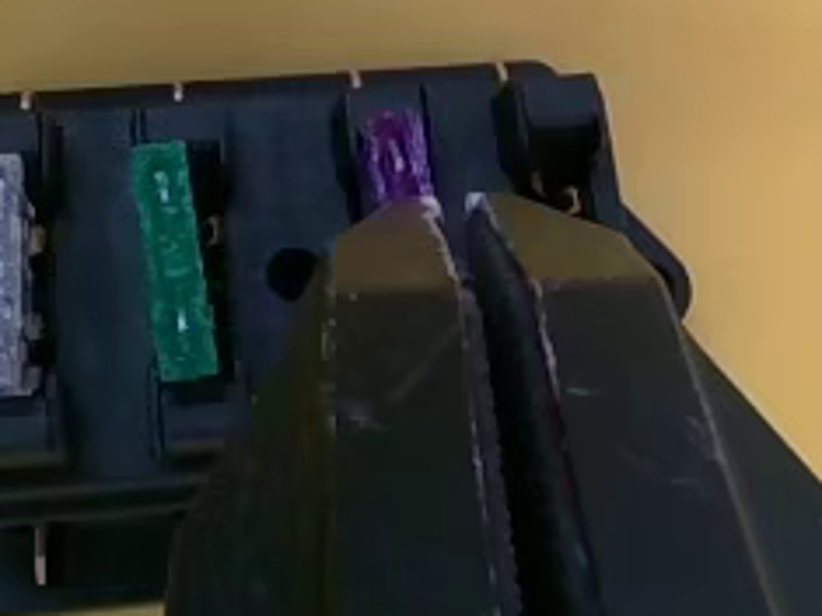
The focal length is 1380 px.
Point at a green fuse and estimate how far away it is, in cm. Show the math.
Position in the image: (183, 330)
Edge pixels: (154, 143), (191, 378)
Size in pixels = √((191 - 154)² + (378 - 143)²) = 238 px
Real size ≈ 2.3 cm
Distance = focal length × real size / size in pixels = 1380 × 2.3 / 238 = 13.3 cm
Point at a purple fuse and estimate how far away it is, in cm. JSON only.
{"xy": [393, 145], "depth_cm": 13.8}
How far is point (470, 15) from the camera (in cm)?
15.6
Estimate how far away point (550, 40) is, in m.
0.16
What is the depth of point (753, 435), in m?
0.07
